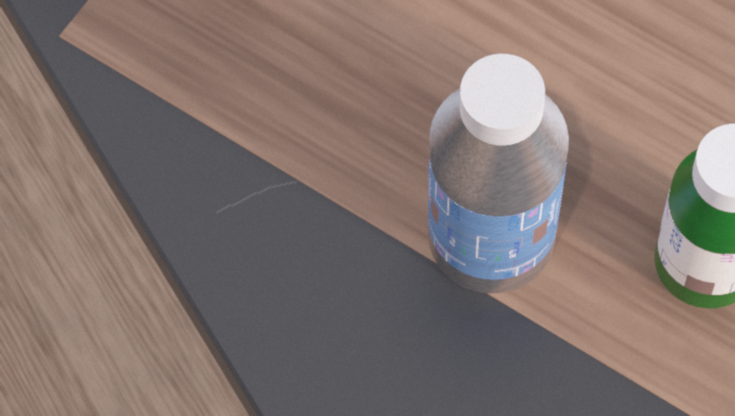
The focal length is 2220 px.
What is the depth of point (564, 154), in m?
0.819
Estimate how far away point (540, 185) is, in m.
0.813
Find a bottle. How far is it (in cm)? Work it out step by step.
Position in the image: (496, 177)
Endpoints: (429, 172), (563, 175)
Size in the image = √((563 - 429)² + (175 - 172)²) = 134 px
Real size ≈ 5.0 cm
Depth = focal length × real size / size in the image = 2220 × 5.0 / 134 = 82.8 cm
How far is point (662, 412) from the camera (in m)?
0.873
